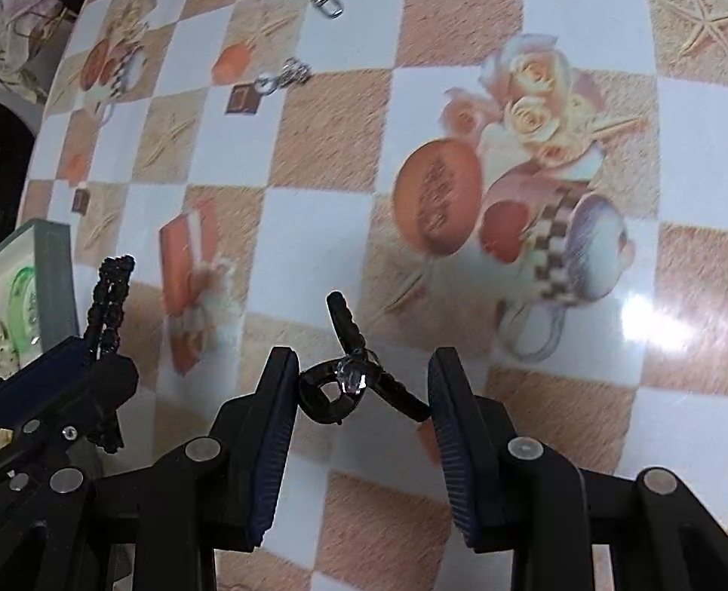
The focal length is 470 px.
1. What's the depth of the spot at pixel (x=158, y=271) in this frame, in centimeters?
The camera is 27.6 cm from the spot at pixel (x=158, y=271).
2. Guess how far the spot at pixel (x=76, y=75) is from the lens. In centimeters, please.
Somewhere near 34.8 cm.
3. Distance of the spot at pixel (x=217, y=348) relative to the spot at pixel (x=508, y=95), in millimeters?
Around 200 mm.
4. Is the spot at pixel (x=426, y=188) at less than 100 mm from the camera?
No.
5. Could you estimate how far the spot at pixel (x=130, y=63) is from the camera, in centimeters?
Estimated at 31.1 cm.
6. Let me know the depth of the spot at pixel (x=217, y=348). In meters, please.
Roughly 0.251 m from the viewpoint.
